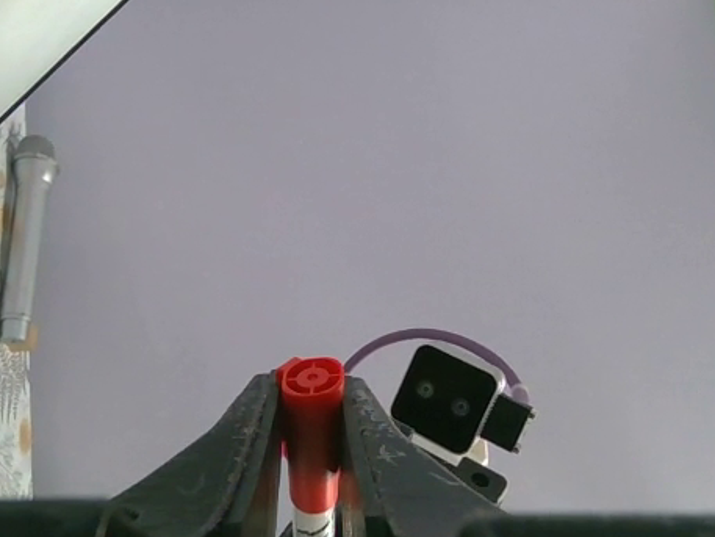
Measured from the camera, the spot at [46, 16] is 40.4 centimetres away.
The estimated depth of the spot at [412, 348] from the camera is 84.8 centimetres.
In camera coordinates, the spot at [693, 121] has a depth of 97.8 centimetres.
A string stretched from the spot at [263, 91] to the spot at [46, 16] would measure 47.1 centimetres.
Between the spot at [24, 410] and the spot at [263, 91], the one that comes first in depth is the spot at [24, 410].
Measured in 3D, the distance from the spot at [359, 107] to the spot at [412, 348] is 31.8 centimetres.
